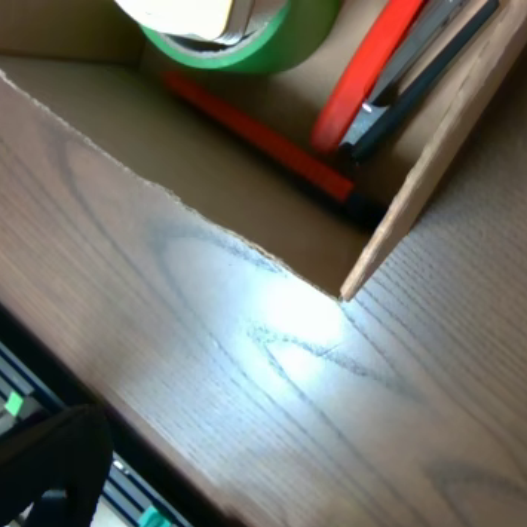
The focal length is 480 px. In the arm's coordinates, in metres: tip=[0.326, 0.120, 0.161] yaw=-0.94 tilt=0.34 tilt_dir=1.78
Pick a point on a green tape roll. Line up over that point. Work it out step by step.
Green tape roll: pixel (284, 43)
Spot straight below the gripper: (439, 242)
Gap right in the picture ≈ -0.068 m
Gap up in the picture ≈ 0.095 m
Picture right, in the arm's axes = (cos(yaw), sin(yaw)) = (cos(-0.94), sin(-0.94)) = (0.590, -0.808)
Picture up, in the arm's axes = (-sin(yaw), cos(yaw)) = (0.808, 0.590)
Move = gap right × picture right + gap up × picture up = -0.068 × (0.590, -0.808) + 0.095 × (0.808, 0.590) = (0.037, 0.111) m
New position = tip + move = (0.326, 0.120) + (0.037, 0.111) = (0.363, 0.231) m
Length of the move = √(0.037² + 0.111²) = 0.117 m
Lined up to begin with (within 0.02 m)? 0.117 ≥ 0.02, so no
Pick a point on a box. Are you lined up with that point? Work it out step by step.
Box: pixel (63, 46)
Spot straight below the gripper: (439, 242)
Gap right in the picture ≈ -0.178 m
Gap up in the picture ≈ 0.097 m
Picture right, in the arm's axes = (cos(yaw), sin(yaw)) = (cos(-0.94), sin(-0.94)) = (0.590, -0.808)
Picture up, in the arm's axes = (-sin(yaw), cos(yaw)) = (0.808, 0.590)
Move = gap right × picture right + gap up × picture up = -0.178 × (0.590, -0.808) + 0.097 × (0.808, 0.590) = (-0.027, 0.201) m
New position = tip + move = (0.326, 0.120) + (-0.027, 0.201) = (0.299, 0.321) m
Length of the move = √((-0.027)² + 0.201²) = 0.203 m
Lined up (within 0.02 m)? 0.203 ≥ 0.02, so no
